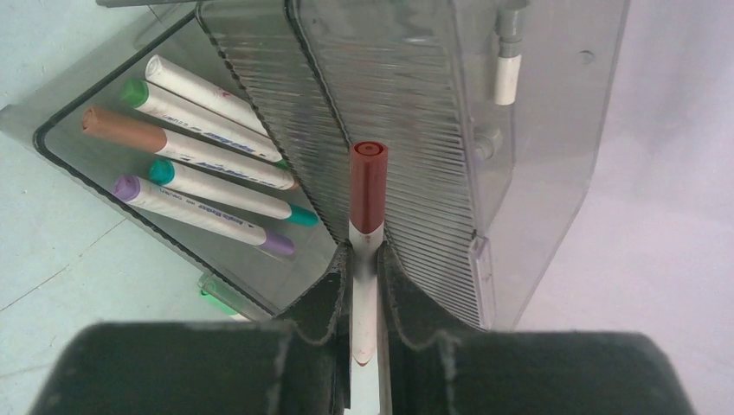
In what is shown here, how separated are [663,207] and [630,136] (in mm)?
86

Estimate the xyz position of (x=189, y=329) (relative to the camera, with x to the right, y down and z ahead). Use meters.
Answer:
(-0.016, 0.011, 0.033)

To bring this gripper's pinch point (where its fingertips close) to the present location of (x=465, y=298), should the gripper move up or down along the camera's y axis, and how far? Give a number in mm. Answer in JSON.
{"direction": "down", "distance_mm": 28}

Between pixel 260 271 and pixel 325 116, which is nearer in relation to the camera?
pixel 325 116

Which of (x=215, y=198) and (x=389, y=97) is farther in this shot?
(x=215, y=198)

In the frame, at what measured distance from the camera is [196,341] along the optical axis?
0.032 meters

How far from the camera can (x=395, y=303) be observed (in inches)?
3.36

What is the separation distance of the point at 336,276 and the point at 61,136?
142 mm

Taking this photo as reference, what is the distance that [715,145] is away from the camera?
33.6 cm

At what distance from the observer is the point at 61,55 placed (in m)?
0.151

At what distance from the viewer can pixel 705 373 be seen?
452 millimetres

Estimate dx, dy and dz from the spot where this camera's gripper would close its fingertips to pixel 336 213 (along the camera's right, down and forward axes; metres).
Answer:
(-0.017, -0.013, 0.059)

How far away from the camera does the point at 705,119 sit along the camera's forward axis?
1.092 feet

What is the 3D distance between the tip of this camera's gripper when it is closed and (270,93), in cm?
7.4

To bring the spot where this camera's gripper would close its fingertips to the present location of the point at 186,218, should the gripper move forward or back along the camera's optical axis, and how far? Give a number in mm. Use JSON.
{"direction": "forward", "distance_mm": 45}

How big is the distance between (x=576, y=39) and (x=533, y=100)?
5.0 centimetres

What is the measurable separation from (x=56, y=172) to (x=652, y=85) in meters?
0.451

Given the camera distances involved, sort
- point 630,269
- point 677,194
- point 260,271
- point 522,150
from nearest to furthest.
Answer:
point 260,271, point 522,150, point 677,194, point 630,269

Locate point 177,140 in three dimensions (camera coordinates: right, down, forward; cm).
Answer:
(-9.3, -3.3, 18.0)

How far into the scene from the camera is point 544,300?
1.807 feet

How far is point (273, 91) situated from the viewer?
0.149m

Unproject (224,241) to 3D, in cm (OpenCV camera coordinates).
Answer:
(-9.4, 2.2, 23.9)

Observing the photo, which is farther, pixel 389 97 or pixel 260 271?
pixel 260 271

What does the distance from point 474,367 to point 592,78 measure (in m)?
0.265

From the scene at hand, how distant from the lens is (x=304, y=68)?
0.126m

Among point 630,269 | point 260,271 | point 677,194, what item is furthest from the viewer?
point 630,269

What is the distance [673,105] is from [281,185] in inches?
14.25
